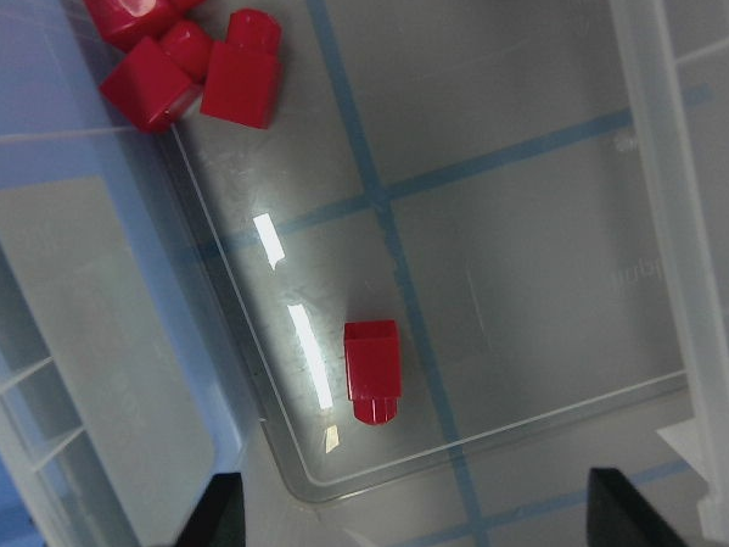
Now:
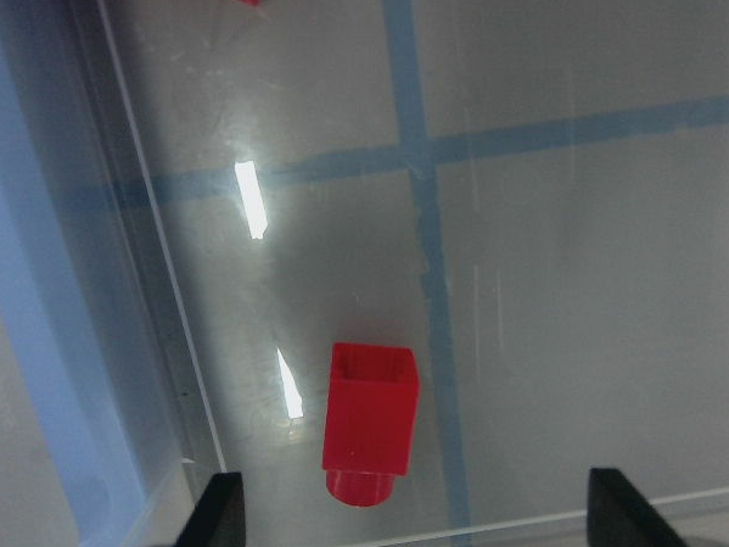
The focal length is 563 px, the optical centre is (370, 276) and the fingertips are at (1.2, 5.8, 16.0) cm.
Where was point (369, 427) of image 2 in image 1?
[373, 368]
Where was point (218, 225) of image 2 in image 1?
[263, 260]
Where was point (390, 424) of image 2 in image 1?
[386, 363]
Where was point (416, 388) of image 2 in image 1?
[397, 338]
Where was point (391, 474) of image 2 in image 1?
[393, 397]
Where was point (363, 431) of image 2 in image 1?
[370, 371]
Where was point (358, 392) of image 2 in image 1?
[363, 346]
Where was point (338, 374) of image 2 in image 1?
[350, 338]
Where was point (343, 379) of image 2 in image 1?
[353, 339]
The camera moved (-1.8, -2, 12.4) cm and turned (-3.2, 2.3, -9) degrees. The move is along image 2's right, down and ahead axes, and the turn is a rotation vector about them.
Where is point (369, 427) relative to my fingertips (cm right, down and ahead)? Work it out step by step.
In image 1: (373, 368)
Lens distortion: small
Corrected for the turn = (373, 368) rotated by (3.2, -2.3, 9) degrees = (339, 334)
Shift in y = 334 − 427 = -93 px
Pixels from centre = 334 − 276 = 58 px
Depth = (focal length × move down − pixels from centre × move ahead) / shift = (563 × (-2) − 58 × 12.4) / (-93) = (-1126 − 719.2) / (-93) = -1845.2 / (-93) = 19.8 cm
Right of the camera = (x − centre x) × depth / focal length = (369 − 370) × 19.8 / 563 = 0.0 cm
Down from the camera = (y − centre y) × depth / focal length = (427 − 276) × 19.8 / 563 = 5.3 cm
From the fingertips = (right, down, depth) − fingertips = (0.0, 5.3, 19.8) − (1.2, 5.8, 16.0) = (-1.2, -0.5, 3.8) cm
Between the fingers? no
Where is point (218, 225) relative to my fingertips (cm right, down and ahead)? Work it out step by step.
In image 1: (263, 260)
Lens distortion: small
Corrected for the turn = (263, 260) rotated by (3.2, -2.3, 9) degrees = (245, 210)
Shift in x = 245 − 218 = 27 px
Pixels from centre = 245 − 370 = -125 px
Depth = (focal length × move right − pixels from centre × move ahead) / shift = (563 × (-1.8) − (-125) × 12.4) / 27 = (-1013.4 − (-1550)) / 27 = 536.6 / 27 = 19.9 cm
Right of the camera = (x − centre x) × depth / focal length = (218 − 370) × 19.9 / 563 = -5.4 cm
Down from the camera = (y − centre y) × depth / focal length = (225 − 276) × 19.9 / 563 = -1.8 cm
From the fingertips = (right, down, depth) − fingertips = (-5.4, -1.8, 19.9) − (1.2, 5.8, 16.0) = (-6.6, -7.6, 3.9) cm
Between the fingers? no
